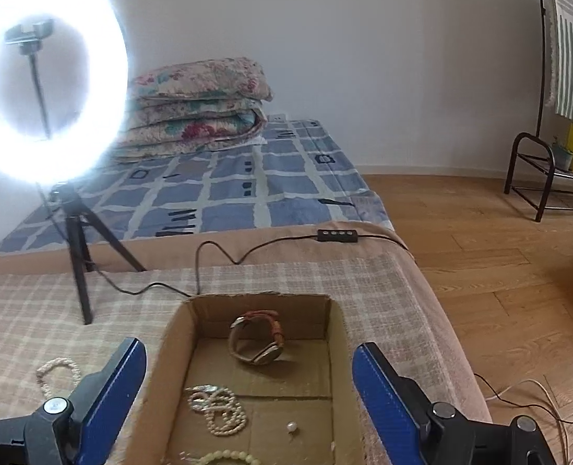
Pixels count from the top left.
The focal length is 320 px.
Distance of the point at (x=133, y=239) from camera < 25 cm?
no
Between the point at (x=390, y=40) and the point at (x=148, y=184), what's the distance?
around 132.5 cm
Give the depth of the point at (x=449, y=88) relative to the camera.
around 145.3 cm
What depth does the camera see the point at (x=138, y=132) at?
around 101.9 cm
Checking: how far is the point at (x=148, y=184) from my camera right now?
around 83.5 cm
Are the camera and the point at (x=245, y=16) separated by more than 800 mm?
yes
